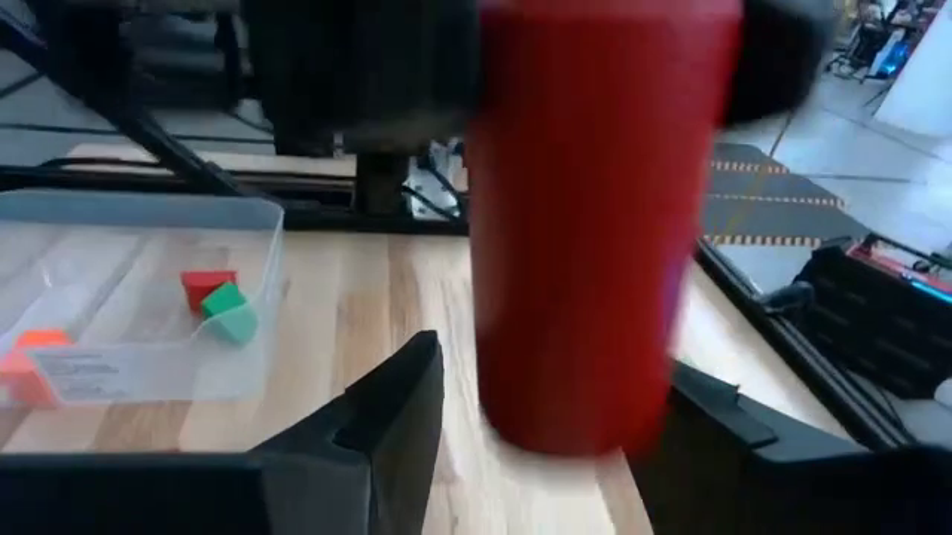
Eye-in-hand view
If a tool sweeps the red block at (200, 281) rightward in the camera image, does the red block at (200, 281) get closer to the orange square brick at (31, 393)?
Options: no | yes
no
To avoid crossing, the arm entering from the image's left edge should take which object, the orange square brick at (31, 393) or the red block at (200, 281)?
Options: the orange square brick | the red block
the orange square brick
